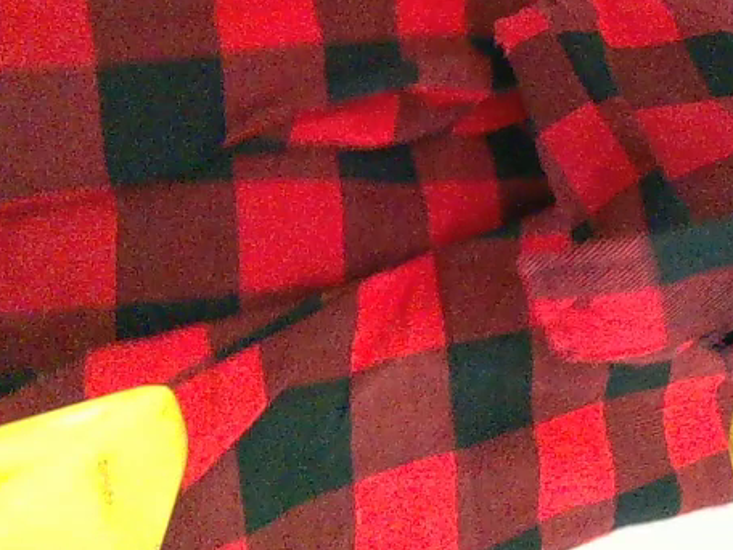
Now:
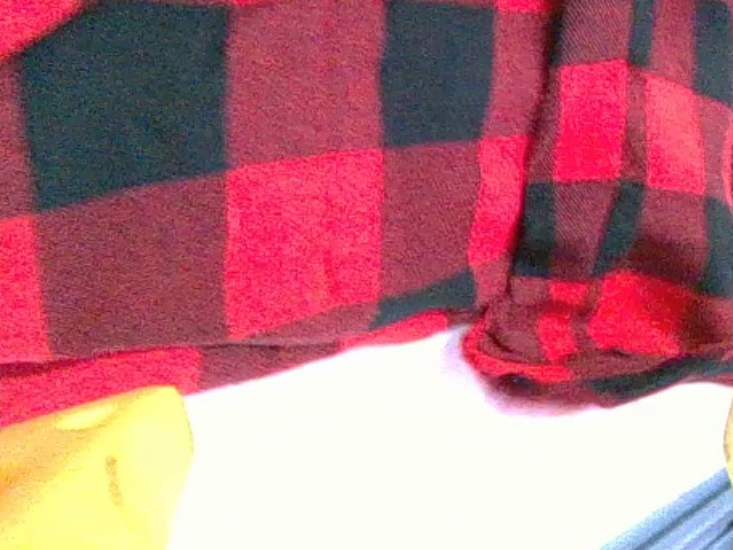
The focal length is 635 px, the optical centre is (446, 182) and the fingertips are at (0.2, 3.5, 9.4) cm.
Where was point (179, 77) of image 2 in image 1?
[324, 429]
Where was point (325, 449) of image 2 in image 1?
out of view
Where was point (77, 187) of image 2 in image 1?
[267, 514]
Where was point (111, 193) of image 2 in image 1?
[285, 514]
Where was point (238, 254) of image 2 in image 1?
[363, 542]
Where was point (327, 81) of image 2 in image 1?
[414, 411]
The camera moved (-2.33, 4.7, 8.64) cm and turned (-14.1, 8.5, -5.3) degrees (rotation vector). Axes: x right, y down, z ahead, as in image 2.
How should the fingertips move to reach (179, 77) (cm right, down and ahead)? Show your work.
In image 1: (324, 429)
Lens distortion: small
Corrected for the turn = (324, 429) rotated by (14.1, -8.5, 5.3) degrees = (218, 252)
Disparity in y = 252 − 77 = 175 px
Pixels from centre = 252 − 182 = 70 px
Depth = (focal length × move down − pixels from centre × move ahead) ÷ disparity = (635 × 4.7 − 70 × 8.64) ÷ 175 = (2984.5 − 604.8) ÷ 175 = 2379.7 ÷ 175 = 13.6 cm
Right of the camera = (x − centre x) × depth ÷ focal length = (179 − 446) × 13.6 ÷ 635 = -5.7 cm
Down from the camera = (y − centre y) × depth ÷ focal length = (77 − 182) × 13.6 ÷ 635 = -2.2 cm
Offset = (right, down, depth) − fingertips = (-5.7, -2.2, 13.6) − (0.2, 3.5, 9.4) = (-5.9, -5.7, 4.2) cm
Between the fingers? no
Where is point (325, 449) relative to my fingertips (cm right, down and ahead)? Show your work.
In image 1: out of view, so can't triangulate
Depth by eye ≈ 18.6 cm
Right of the camera = (x − centre x) × depth ÷ focal length = (325 − 446) × 18.6 ÷ 635 = -3.5 cm
Down from the camera = (y − centre y) × depth ÷ focal length = (449 − 182) × 18.6 ÷ 635 = 7.8 cm
Offset = (right, down, depth) − fingertips = (-3.5, 7.8, 18.6) − (0.2, 3.5, 9.4) = (-3.7, 4.3, 9.2) cm
Between the fingers? no
